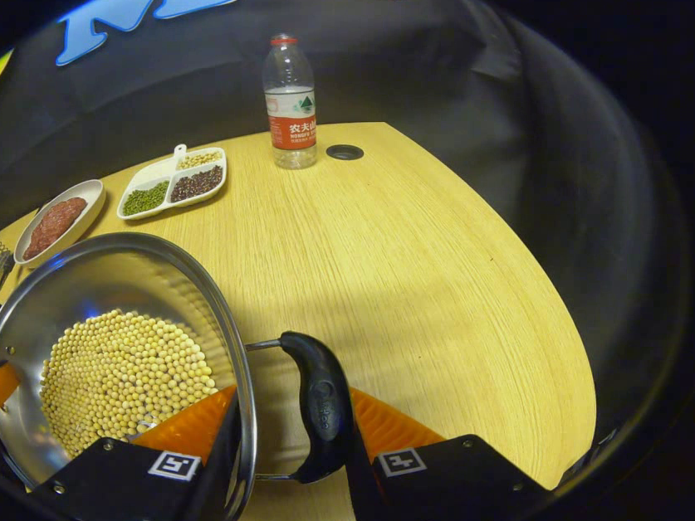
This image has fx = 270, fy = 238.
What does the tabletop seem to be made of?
It seems to be made of light wood or a wood-look laminate.

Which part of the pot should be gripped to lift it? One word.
Handle

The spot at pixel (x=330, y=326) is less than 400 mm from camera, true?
Yes.

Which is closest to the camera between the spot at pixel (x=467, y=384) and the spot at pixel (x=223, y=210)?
The spot at pixel (x=467, y=384) sits closer.

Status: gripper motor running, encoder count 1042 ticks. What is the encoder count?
The encoder count is 1042 ticks.

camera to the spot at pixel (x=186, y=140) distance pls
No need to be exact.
Roughly 384 mm.

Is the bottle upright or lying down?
Standing upright

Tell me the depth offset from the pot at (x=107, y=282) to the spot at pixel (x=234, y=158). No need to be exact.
Estimated 214 mm.

